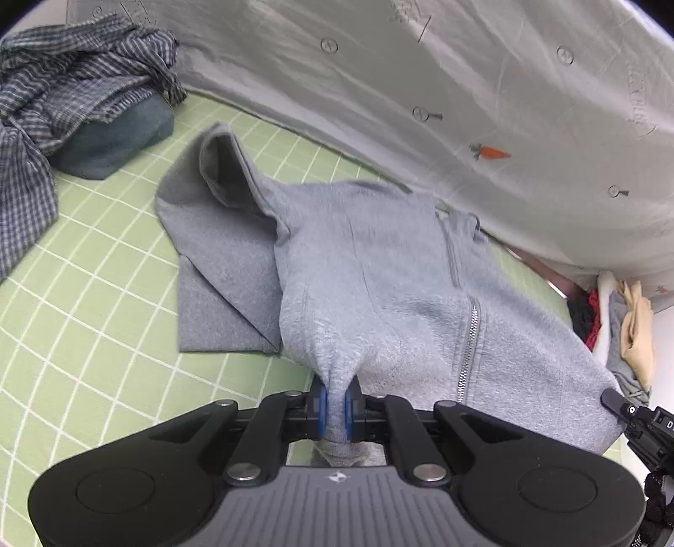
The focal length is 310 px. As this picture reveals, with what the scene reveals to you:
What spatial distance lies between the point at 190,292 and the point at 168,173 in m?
0.13

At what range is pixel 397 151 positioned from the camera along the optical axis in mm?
510

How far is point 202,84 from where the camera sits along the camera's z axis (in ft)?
1.38

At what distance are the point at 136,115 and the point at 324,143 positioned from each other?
31.2 centimetres

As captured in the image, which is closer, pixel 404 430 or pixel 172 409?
pixel 404 430

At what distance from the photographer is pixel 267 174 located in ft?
1.30

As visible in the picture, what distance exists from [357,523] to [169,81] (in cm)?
48.2

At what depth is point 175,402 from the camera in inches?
8.74

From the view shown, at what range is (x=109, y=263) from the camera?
24.3 cm

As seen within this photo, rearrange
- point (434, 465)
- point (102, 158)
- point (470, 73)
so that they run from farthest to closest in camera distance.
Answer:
point (470, 73), point (102, 158), point (434, 465)

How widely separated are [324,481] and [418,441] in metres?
0.03

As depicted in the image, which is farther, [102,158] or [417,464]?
[102,158]

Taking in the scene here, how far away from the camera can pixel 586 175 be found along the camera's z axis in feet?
1.32

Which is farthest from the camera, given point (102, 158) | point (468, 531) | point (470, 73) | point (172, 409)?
point (470, 73)

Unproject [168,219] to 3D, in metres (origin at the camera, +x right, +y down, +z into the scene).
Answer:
(-0.177, -0.090, 0.287)

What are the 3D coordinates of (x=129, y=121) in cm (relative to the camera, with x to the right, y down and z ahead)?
(-25.4, -22.3, 27.1)

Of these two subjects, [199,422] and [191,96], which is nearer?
[199,422]

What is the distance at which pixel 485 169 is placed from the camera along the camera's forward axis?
48.8 centimetres

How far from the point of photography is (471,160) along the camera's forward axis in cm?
48.3

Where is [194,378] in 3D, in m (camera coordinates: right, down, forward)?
(-0.119, 0.062, 0.238)

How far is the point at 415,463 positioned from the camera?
6.3 centimetres

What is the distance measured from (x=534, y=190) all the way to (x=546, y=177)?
1.51 inches

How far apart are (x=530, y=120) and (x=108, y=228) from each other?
600 millimetres
